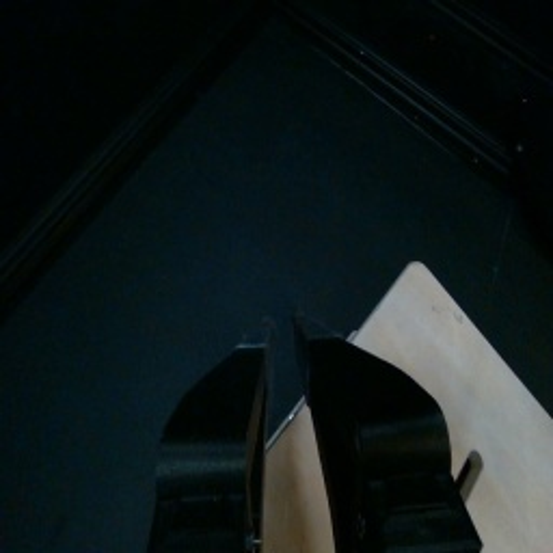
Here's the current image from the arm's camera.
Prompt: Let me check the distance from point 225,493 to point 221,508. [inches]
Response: 0.1in

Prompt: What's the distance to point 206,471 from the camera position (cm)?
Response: 6.9cm

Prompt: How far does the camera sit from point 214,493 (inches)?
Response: 2.7in

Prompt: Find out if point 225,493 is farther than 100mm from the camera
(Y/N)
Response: N

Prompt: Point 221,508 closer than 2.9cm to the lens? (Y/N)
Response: N

